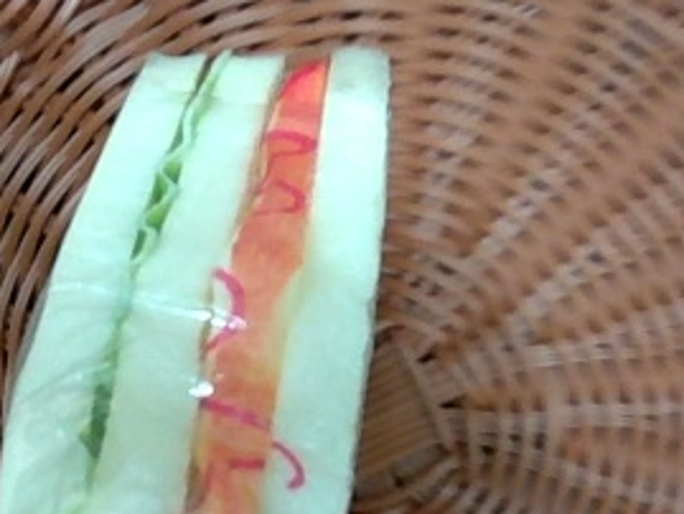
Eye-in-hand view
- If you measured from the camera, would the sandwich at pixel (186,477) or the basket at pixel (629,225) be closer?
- The sandwich
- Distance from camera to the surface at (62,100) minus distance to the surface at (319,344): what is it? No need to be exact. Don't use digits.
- Eight centimetres
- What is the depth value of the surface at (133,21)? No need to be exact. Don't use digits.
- Twenty-two centimetres
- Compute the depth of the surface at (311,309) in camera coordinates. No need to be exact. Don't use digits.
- Fifteen centimetres
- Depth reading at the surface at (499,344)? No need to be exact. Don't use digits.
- Twenty-two centimetres
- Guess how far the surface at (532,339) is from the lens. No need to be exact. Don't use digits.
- Twenty-two centimetres
